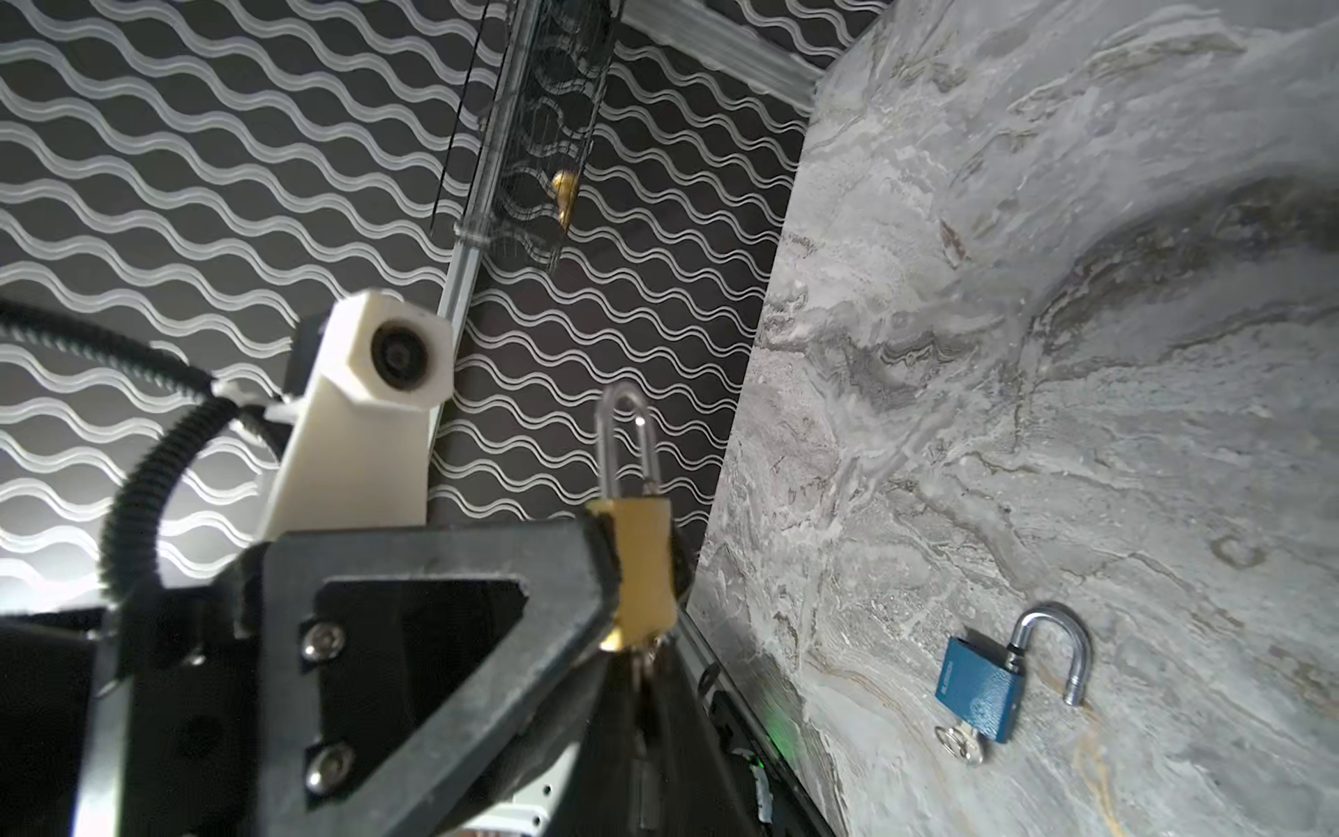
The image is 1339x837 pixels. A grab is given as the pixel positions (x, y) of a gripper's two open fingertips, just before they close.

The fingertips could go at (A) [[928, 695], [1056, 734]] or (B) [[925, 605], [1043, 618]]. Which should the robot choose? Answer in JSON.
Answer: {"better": "A", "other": "slips"}

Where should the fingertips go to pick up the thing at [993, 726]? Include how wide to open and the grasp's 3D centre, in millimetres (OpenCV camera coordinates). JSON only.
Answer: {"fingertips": [[946, 623], [1095, 753]], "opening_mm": 82, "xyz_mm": [192, 134, 247]}

